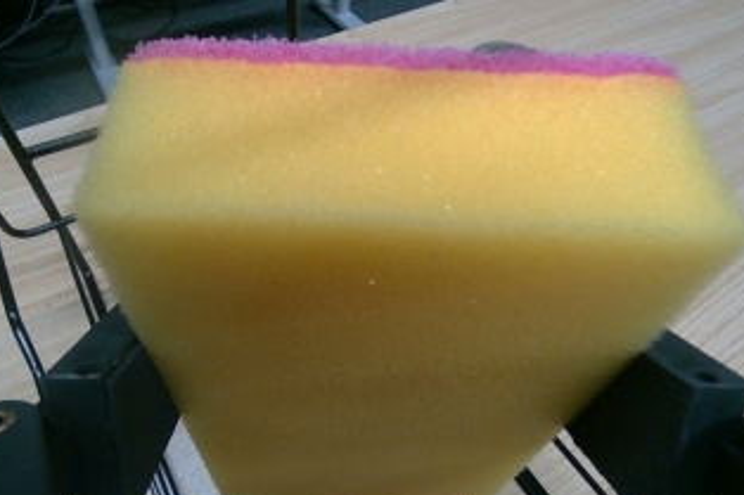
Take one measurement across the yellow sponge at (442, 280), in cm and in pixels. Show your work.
Physical span ~ 5.8 cm
Opposite edges: (102, 263), (696, 293)
Span in pixels = sqrt((696 - 102)**2 + (293 - 263)**2) = 595 px
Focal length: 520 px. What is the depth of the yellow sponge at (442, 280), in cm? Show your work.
Depth = focal length * physical span / span in pixels = 520 * 5.8 / 595 = 5.1 cm
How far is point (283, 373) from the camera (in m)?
0.067
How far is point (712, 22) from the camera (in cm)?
36.1
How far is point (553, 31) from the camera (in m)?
0.351
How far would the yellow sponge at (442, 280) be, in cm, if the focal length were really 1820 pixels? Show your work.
Depth = focal length * physical span / span in pixels = 1820 * 5.8 / 595 = 17.7 cm
